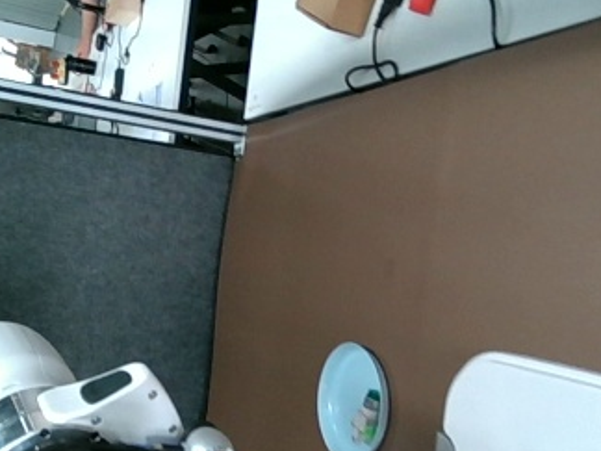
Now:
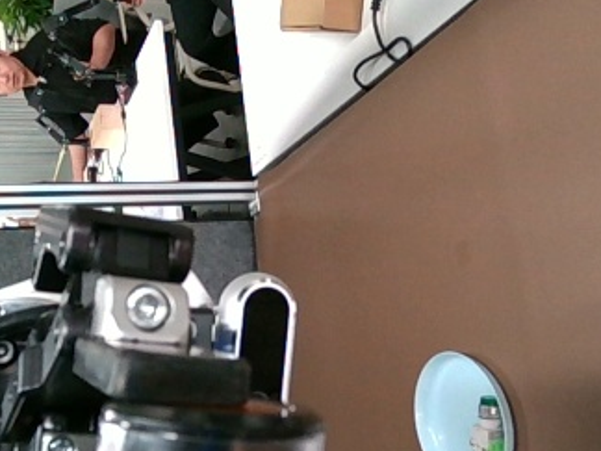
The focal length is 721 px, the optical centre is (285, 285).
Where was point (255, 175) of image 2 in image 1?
[246, 119]
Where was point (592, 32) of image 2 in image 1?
[526, 137]
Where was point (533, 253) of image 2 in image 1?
[437, 292]
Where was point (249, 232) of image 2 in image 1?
[229, 169]
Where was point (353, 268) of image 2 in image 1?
[304, 241]
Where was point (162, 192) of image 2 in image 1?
[159, 118]
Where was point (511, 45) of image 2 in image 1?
[468, 115]
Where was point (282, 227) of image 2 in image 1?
[257, 178]
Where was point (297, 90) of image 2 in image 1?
[299, 61]
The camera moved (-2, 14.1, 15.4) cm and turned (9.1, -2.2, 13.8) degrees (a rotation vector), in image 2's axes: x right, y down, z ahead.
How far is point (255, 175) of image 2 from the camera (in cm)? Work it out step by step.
In image 1: (246, 119)
Lens distortion: small
Corrected for the turn = (246, 119) rotated by (-9.1, 2.2, -13.8) degrees = (250, 246)
Disparity in y = 246 - 175 = 71 px
Pixels from centre = 246 - 285 = -39 px
Depth = (focal length * move down - pixels from centre * move ahead) / disparity = (721 * 14.1 - (-39) * 15.4) / 71 = (10166.1 - (-600.6)) / 71 = 10766.7 / 71 = 151.6 cm
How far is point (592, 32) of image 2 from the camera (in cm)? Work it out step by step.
In image 1: (526, 137)
Lens distortion: small
Corrected for the turn = (526, 137) rotated by (-9.1, 2.2, -13.8) degrees = (522, 196)
Disparity in y = 196 - 32 = 164 px
Pixels from centre = 196 - 285 = -89 px
Depth = (focal length * move down - pixels from centre * move ahead) / disparity = (721 * 14.1 - (-89) * 15.4) / 164 = (10166.1 - (-1370.6)) / 164 = 11536.7 / 164 = 70.3 cm
